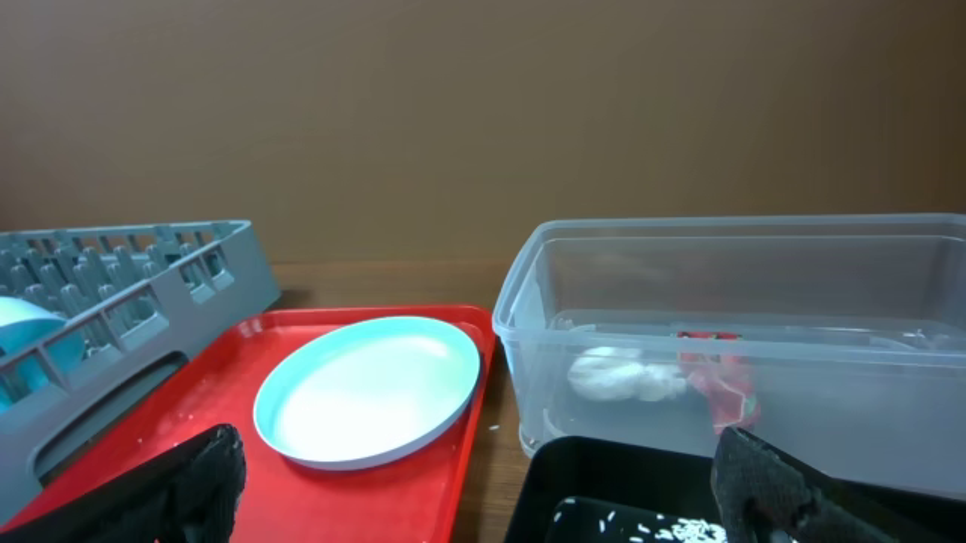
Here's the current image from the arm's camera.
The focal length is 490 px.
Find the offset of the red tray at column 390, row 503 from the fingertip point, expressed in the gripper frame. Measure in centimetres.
5.7 centimetres to the left / 19.1 centimetres down / 14.7 centimetres forward
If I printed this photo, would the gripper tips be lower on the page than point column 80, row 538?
no
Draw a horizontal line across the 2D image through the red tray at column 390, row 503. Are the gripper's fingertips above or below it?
above
